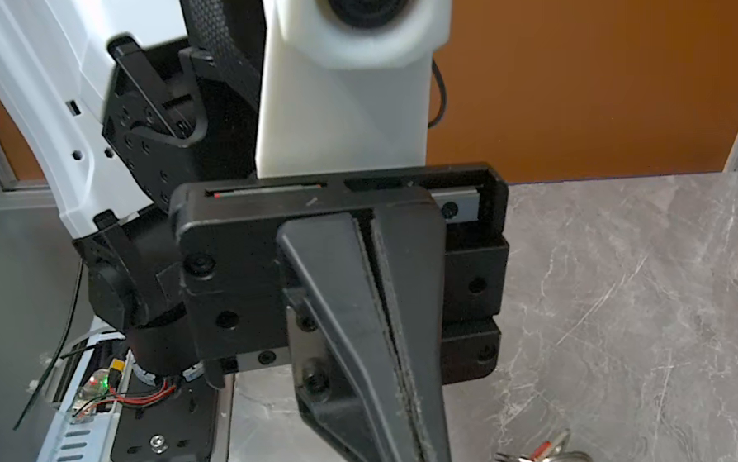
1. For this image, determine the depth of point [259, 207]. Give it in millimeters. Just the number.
159
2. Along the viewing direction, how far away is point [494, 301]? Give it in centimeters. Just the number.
19.0
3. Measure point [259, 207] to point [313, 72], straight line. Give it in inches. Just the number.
1.4
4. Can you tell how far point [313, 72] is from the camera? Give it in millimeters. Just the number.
148
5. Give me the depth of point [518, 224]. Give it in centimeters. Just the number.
65.7
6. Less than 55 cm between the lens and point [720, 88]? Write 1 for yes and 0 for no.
0
